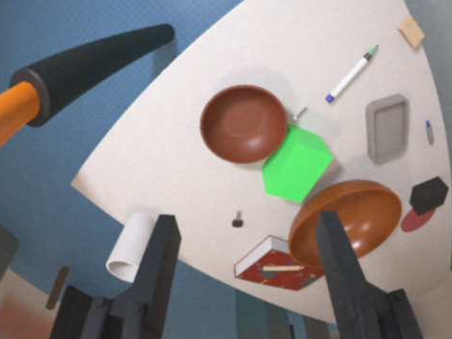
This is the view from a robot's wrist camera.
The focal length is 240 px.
Compared with the jaws, the block at (295, 165) is off to the right.
Aligning the fingers with the block at (410, 31), as seen in the wrist camera, takes a vertical move of 101 millimetres up.
The move that takes the tool tip to the cup, in its own frame, is 167 millimetres to the left, 183 millimetres down and 113 millimetres forward.
Lining my fingers up with the bowl at (356, 214) takes a sideways move of 200 millimetres to the right.
The TCP must translate sideways to align with the pen at (350, 75), by 126 millimetres to the right.
The separation between the fingertips and the bowl at (244, 124) measures 192 millimetres.
The TCP must translate sideways to align with the tray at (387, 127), by 205 millimetres to the right.
